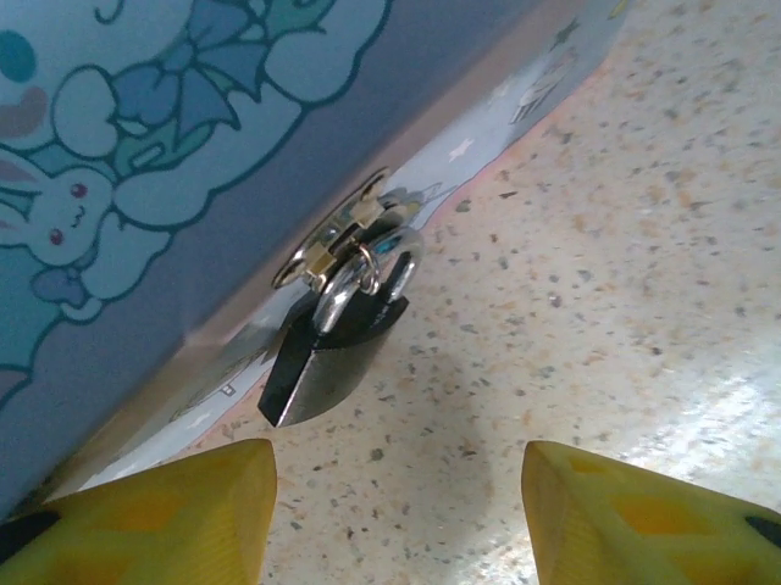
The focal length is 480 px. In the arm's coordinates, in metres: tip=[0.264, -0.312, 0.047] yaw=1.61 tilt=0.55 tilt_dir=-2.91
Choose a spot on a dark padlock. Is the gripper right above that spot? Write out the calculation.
Dark padlock: pixel (327, 358)
Going straight down, the gripper lands at: (413, 428)
Offset right in the picture ≈ -0.013 m
Offset up in the picture ≈ 0.021 m
Picture right, in the arm's axes = (cos(yaw), sin(yaw)) = (cos(1.61), sin(1.61)) = (-0.039, 0.999)
Picture up, in the arm's axes = (-sin(yaw), cos(yaw)) = (-0.999, -0.039)
Move = offset right × picture right + offset up × picture up = -0.013 × (-0.039, 0.999) + 0.021 × (-0.999, -0.039) = (-0.020, -0.014) m
Target = tip + move = (0.264, -0.312) + (-0.020, -0.014) = (0.244, -0.326) m
Length of the move = √((-0.020)² + (-0.014)²) = 0.024 m
Lined up (within 0.02 m)? 0.024 ≥ 0.02, so no
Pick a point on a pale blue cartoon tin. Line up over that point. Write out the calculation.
Pale blue cartoon tin: pixel (148, 183)
Going straight down, the gripper lands at: (413, 428)
Offset right in the picture ≈ -0.026 m
Offset up in the picture ≈ 0.045 m
Picture right, in the arm's axes = (cos(yaw), sin(yaw)) = (cos(1.61), sin(1.61)) = (-0.039, 0.999)
Picture up, in the arm's axes = (-sin(yaw), cos(yaw)) = (-0.999, -0.039)
Move = offset right × picture right + offset up × picture up = -0.026 × (-0.039, 0.999) + 0.045 × (-0.999, -0.039) = (-0.044, -0.028) m
Target = tip + move = (0.264, -0.312) + (-0.044, -0.028) = (0.220, -0.340) m
Length of the move = √((-0.044)² + (-0.028)²) = 0.052 m
Lined up to begin with (within 0.02 m)? 0.052 ≥ 0.02, so no
